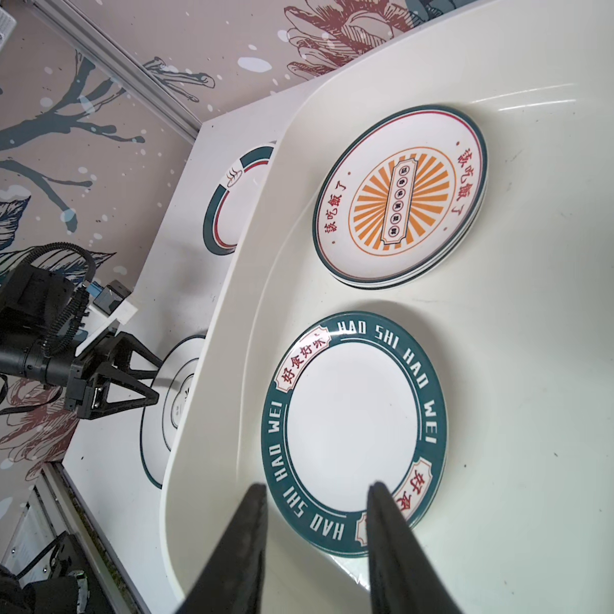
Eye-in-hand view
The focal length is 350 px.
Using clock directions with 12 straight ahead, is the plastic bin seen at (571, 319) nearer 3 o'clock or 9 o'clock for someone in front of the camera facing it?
9 o'clock

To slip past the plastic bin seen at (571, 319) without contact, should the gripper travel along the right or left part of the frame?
left

